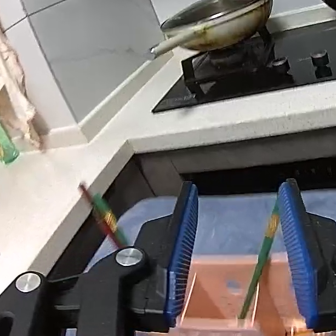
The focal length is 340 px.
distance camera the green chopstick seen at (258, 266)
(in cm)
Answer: 27.0cm.
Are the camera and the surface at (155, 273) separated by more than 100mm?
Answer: No.
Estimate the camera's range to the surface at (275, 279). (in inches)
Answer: 11.0in.
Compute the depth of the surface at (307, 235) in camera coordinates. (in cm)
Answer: 8.7cm.
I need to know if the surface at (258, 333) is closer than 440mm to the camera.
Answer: Yes.
